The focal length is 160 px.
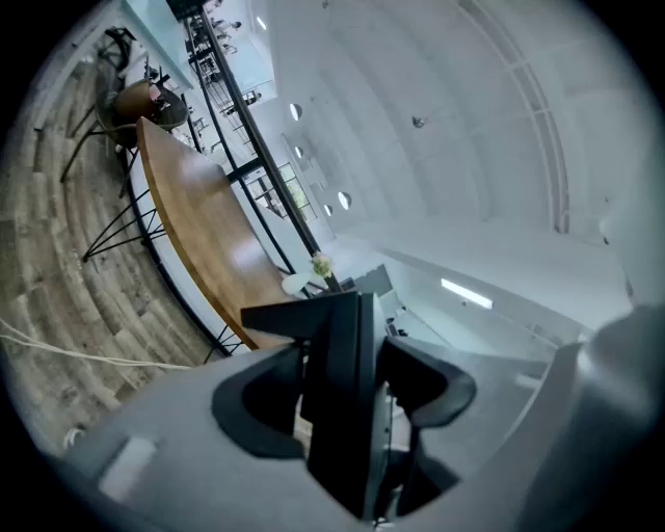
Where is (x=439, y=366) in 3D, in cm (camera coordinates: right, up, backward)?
(4.8, -4.7, -5.8)

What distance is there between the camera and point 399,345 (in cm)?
8.6

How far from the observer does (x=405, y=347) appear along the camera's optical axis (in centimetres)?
8.2

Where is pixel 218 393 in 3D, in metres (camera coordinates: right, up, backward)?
(-0.047, -0.051, -0.043)

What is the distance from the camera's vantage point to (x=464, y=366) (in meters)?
0.05

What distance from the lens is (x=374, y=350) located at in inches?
3.34

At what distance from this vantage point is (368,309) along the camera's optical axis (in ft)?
0.32

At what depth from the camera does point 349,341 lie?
89 mm

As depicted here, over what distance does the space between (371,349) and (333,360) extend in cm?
2.4

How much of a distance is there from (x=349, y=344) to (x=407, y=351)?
1.33 inches

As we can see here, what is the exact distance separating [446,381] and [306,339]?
87 mm

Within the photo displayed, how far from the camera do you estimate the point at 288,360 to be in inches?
3.36

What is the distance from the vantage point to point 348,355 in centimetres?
8.5

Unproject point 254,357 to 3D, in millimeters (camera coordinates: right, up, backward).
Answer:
(-45, -51, -73)

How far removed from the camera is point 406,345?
0.277 ft

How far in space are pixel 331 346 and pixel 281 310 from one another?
52mm
